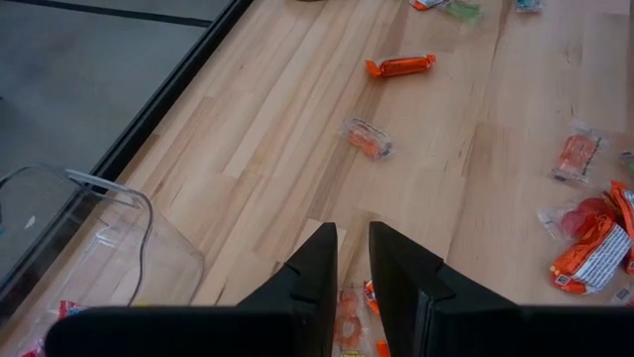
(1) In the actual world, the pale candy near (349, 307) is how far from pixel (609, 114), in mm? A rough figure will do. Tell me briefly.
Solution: Around 328 mm, point to point.
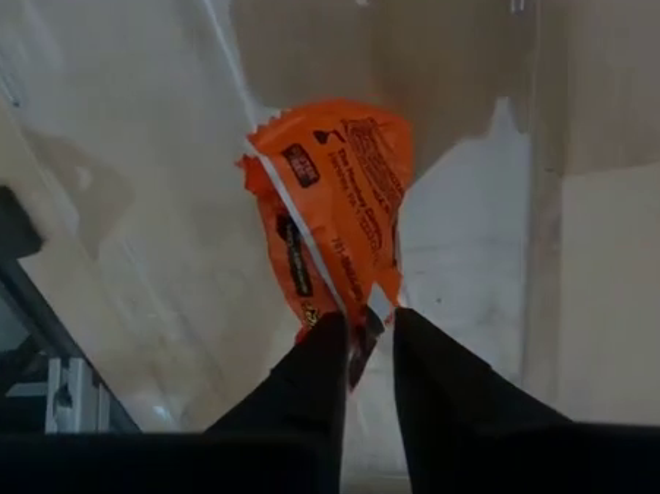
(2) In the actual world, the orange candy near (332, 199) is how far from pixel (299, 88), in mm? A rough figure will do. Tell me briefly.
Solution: Around 47 mm, point to point.
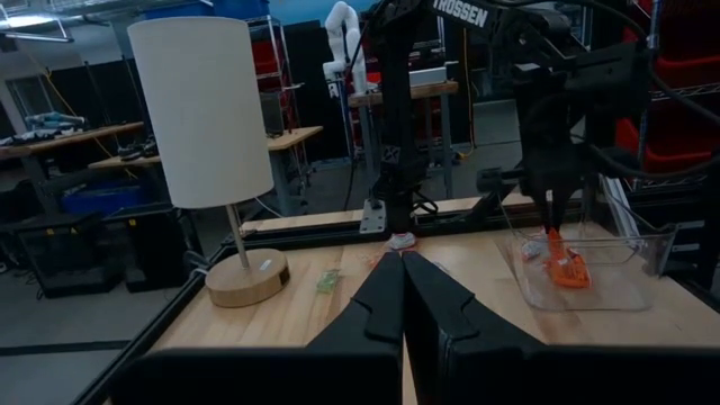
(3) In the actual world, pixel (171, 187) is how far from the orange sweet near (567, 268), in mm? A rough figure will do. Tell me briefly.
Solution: Around 562 mm, point to point.
